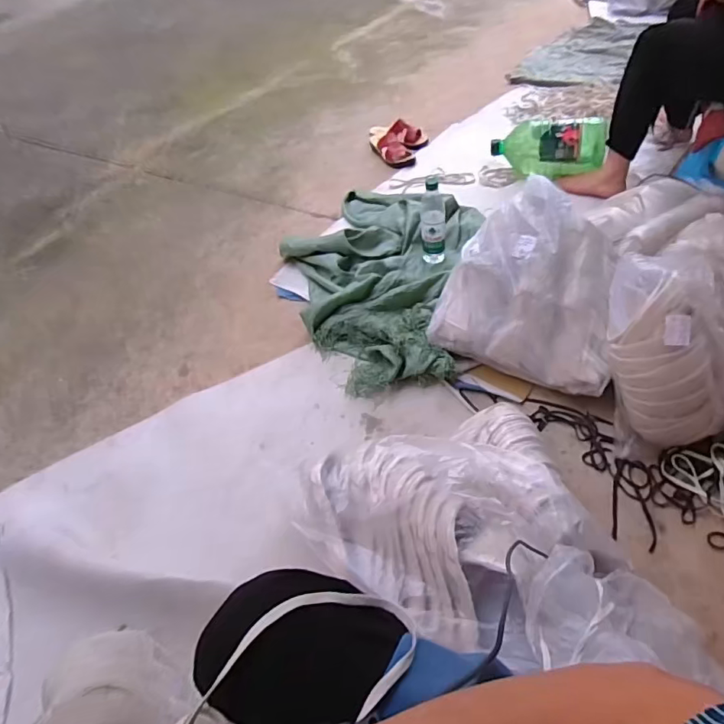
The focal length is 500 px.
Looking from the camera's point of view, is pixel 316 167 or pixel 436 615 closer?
pixel 436 615

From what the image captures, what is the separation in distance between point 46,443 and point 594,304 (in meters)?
1.254

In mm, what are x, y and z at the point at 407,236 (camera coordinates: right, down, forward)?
(134, -342, 1409)

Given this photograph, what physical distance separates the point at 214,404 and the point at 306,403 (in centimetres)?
20.4

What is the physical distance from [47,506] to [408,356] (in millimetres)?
757

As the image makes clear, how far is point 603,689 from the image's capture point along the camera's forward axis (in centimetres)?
22.6

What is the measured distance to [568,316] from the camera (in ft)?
3.203

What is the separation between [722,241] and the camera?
0.879 metres

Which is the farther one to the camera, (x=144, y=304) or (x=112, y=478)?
(x=144, y=304)

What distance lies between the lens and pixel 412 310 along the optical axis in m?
1.203

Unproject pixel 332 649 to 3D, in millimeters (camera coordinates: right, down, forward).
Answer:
(-23, 237, 402)

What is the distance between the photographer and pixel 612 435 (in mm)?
948

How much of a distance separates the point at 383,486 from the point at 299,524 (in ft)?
0.488

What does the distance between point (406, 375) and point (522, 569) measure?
1.737ft

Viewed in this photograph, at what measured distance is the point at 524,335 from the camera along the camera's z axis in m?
1.025

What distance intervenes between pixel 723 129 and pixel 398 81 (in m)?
1.462

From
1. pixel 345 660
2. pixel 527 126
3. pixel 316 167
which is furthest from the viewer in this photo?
pixel 316 167

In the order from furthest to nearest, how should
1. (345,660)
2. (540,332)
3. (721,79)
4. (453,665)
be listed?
(721,79) > (540,332) > (345,660) > (453,665)

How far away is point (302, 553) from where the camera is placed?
2.612ft

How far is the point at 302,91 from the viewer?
2279 millimetres

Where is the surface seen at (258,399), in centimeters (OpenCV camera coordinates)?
(-22.4, 8.9, 116.9)

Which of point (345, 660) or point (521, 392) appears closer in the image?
point (345, 660)

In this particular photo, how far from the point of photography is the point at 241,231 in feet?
5.254
